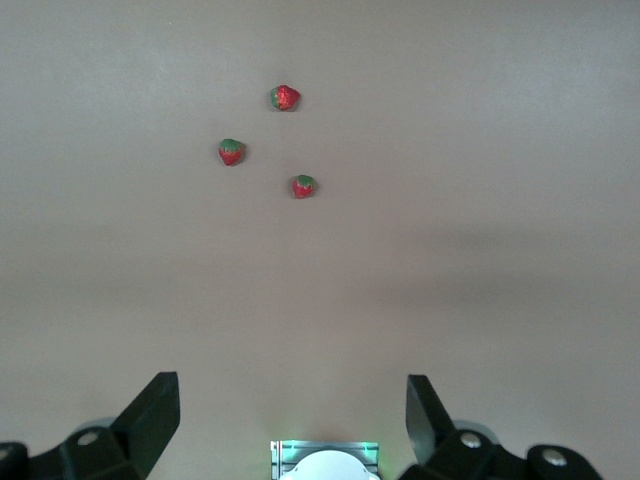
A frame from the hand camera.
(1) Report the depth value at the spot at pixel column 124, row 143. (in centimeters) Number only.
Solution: 55.9
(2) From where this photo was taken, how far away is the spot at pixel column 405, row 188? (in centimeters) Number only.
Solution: 58.1
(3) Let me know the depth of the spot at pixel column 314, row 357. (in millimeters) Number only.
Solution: 659
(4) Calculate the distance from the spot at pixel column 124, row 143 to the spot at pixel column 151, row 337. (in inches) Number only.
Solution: 12.5
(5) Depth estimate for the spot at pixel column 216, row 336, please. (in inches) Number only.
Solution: 25.5
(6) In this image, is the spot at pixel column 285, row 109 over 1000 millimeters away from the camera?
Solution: nope
